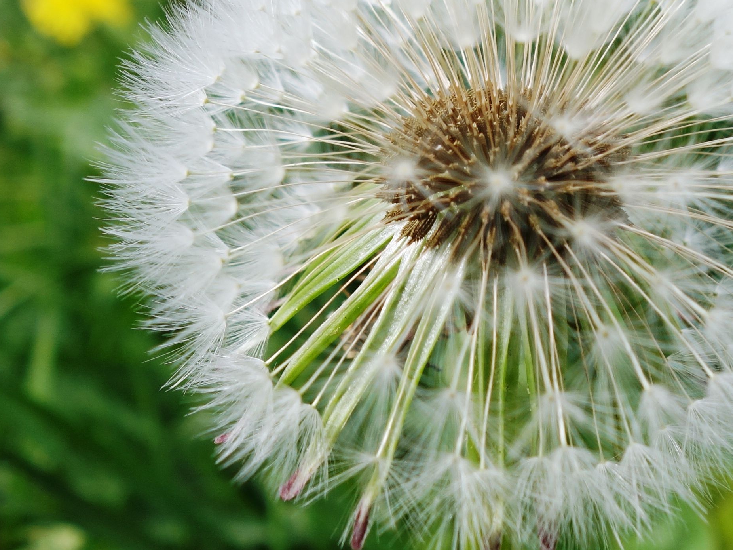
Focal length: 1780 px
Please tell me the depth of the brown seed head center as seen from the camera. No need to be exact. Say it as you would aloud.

ten centimetres

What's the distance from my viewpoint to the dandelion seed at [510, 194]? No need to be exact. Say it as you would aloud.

ten centimetres

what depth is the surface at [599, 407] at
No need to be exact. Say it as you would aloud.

ten centimetres

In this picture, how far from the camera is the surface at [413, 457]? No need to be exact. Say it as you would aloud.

ten centimetres

